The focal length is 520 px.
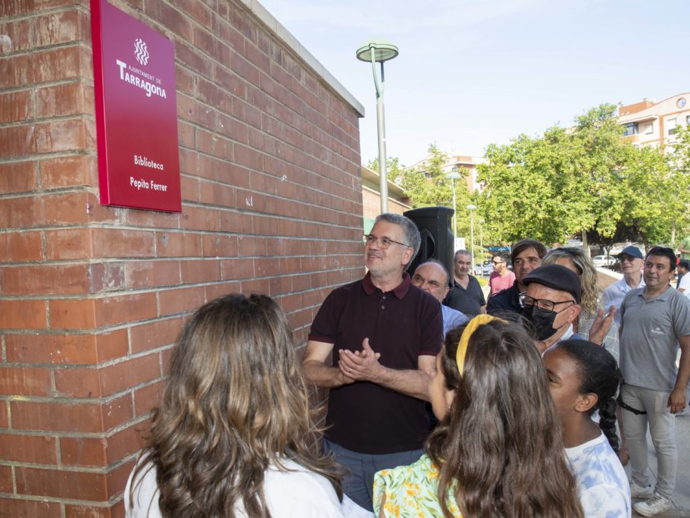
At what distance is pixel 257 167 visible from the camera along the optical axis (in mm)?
2858

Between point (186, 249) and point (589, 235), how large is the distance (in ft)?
155

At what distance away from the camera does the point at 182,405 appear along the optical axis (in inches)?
56.4

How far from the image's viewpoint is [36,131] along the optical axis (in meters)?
1.72

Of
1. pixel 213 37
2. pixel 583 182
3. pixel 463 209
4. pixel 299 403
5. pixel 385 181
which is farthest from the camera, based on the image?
pixel 463 209

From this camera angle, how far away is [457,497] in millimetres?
1544

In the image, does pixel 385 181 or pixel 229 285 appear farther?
pixel 385 181

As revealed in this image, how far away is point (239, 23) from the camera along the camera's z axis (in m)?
2.77

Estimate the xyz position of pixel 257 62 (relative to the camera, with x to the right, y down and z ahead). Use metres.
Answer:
(-0.50, -1.12, 2.94)

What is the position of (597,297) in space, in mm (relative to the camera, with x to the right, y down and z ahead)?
(2184, 334, 4403)

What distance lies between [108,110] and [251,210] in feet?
3.56

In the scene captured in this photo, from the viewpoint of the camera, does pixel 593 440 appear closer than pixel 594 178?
Yes

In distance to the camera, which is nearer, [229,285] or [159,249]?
[159,249]

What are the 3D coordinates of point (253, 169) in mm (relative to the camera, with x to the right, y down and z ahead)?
(-494, -483, 2798)

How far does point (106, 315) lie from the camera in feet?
5.55

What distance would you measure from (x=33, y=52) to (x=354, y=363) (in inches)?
69.1

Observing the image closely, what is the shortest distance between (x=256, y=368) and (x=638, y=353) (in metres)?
4.15

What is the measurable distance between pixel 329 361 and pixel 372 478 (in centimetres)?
84

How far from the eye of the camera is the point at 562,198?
28.2 m

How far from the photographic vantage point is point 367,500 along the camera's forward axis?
2861 millimetres

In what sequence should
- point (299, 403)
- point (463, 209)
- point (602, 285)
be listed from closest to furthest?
point (299, 403), point (602, 285), point (463, 209)

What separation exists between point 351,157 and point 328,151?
2.01ft

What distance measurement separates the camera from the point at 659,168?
28094 mm
